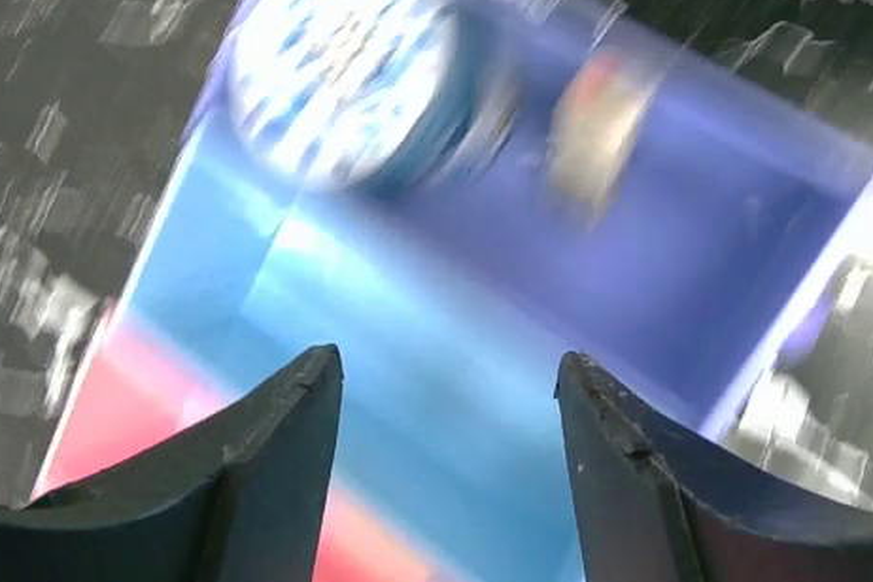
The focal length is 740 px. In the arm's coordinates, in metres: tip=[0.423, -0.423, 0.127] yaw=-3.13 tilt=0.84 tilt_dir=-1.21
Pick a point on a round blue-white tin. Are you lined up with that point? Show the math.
Round blue-white tin: at (346, 55)
Spot straight below the gripper: (531, 320)
Gap right in the image ~ -0.044 m
Gap up in the image ~ 0.071 m
Image right, in the arm's axes = (cos(yaw), sin(yaw)) = (cos(-3.13), sin(-3.13)) = (-1.000, -0.012)
Image up, in the arm's axes = (-sin(yaw), cos(yaw)) = (0.012, -1.000)
Move = gap right * image right + gap up * image up = -0.044 * (-1.000, -0.012) + 0.071 * (0.012, -1.000) = (0.045, -0.070) m
New position = tip + move = (0.423, -0.423) + (0.045, -0.070) = (0.468, -0.493) m
Length of the move = sqrt(0.045**2 + (-0.070)**2) = 0.083 m
Lined up (within 0.02 m)? 0.083 >= 0.02, so no
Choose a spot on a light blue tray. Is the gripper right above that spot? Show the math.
Light blue tray: at (399, 358)
Spot straight below the gripper: (531, 320)
Gap right in the image ~ -0.062 m
Gap up in the image ~ -0.025 m
Image right, in the arm's axes = (cos(yaw), sin(yaw)) = (cos(-3.13), sin(-3.13)) = (-1.000, -0.012)
Image up, in the arm's axes = (-sin(yaw), cos(yaw)) = (0.012, -1.000)
Move = gap right * image right + gap up * image up = -0.062 * (-1.000, -0.012) + (-0.025) * (0.012, -1.000) = (0.062, 0.026) m
New position = tip + move = (0.423, -0.423) + (0.062, 0.026) = (0.485, -0.397) m
Length of the move = sqrt(0.062**2 + 0.026**2) = 0.067 m
Lined up (within 0.02 m)? 0.067 >= 0.02, so no
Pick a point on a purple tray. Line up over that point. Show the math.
Purple tray: at (701, 244)
Spot straight below the gripper: (531, 320)
Gap right in the image ~ 0.043 m
Gap up in the image ~ 0.022 m
Image right, in the arm's axes = (cos(yaw), sin(yaw)) = (cos(-3.13), sin(-3.13)) = (-1.000, -0.012)
Image up, in the arm's axes = (-sin(yaw), cos(yaw)) = (0.012, -1.000)
Move = gap right * image right + gap up * image up = 0.043 * (-1.000, -0.012) + 0.022 * (0.012, -1.000) = (-0.043, -0.023) m
New position = tip + move = (0.423, -0.423) + (-0.043, -0.023) = (0.380, -0.446) m
Length of the move = sqrt((-0.043)**2 + (-0.023)**2) = 0.049 m
Already lined up (within 0.02 m)? 0.049 >= 0.02, so no
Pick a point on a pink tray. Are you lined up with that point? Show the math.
Pink tray: at (127, 410)
Spot straight below the gripper: (531, 320)
Gap right in the image ~ -0.158 m
Gap up in the image ~ -0.046 m
Image right, in the arm's axes = (cos(yaw), sin(yaw)) = (cos(-3.13), sin(-3.13)) = (-1.000, -0.012)
Image up, in the arm's axes = (-sin(yaw), cos(yaw)) = (0.012, -1.000)
Move = gap right * image right + gap up * image up = -0.158 * (-1.000, -0.012) + (-0.046) * (0.012, -1.000) = (0.157, 0.048) m
New position = tip + move = (0.423, -0.423) + (0.157, 0.048) = (0.580, -0.375) m
Length of the move = sqrt(0.157**2 + 0.048**2) = 0.164 m
Lined up (within 0.02 m)? 0.164 >= 0.02, so no
